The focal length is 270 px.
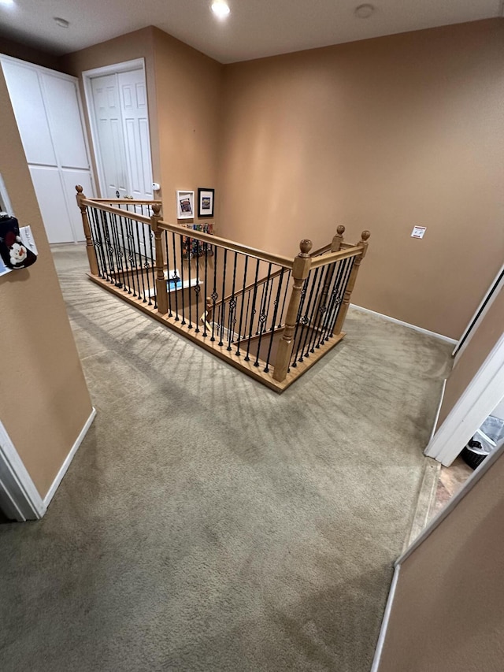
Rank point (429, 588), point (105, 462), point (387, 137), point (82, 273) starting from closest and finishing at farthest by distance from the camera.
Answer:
point (429, 588) < point (105, 462) < point (387, 137) < point (82, 273)

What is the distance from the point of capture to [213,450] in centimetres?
158

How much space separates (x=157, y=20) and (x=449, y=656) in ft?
16.0

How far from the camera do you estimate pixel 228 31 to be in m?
2.99

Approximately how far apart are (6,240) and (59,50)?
5.13 meters

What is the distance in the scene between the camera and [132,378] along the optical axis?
2027mm

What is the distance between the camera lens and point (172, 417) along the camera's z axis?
5.72 ft

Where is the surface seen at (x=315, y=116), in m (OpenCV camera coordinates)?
(0.77, -2.67, 3.33)

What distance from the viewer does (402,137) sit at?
2871 mm

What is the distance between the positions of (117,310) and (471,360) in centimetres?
310

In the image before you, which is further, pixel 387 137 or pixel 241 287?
pixel 241 287

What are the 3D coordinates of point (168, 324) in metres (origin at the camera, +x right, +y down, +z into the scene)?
(-0.82, -0.12, 2.68)

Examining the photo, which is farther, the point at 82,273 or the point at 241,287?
the point at 241,287

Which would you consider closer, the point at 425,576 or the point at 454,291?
the point at 425,576

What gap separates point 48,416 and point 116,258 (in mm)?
2705

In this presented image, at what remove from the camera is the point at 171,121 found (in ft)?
11.7

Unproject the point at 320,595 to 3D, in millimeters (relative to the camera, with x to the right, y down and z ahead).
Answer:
(272, 1036, 1088)

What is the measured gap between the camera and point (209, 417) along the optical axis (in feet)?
5.82

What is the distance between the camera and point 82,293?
10.2 ft

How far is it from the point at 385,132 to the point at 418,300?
1881 millimetres

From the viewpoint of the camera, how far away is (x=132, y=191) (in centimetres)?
419

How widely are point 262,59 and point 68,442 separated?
475 centimetres

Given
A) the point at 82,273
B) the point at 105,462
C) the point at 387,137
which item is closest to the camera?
the point at 105,462
